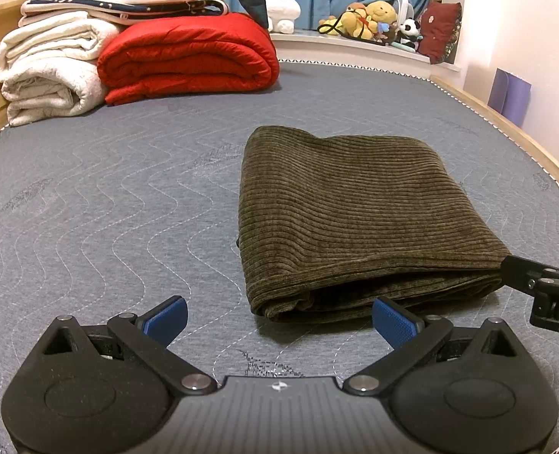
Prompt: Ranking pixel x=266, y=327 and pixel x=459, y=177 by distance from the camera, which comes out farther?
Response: pixel x=459, y=177

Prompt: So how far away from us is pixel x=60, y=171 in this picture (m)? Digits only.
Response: 0.363

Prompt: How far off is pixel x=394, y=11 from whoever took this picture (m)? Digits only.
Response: 1.119

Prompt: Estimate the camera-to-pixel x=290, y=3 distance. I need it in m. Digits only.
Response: 1.084

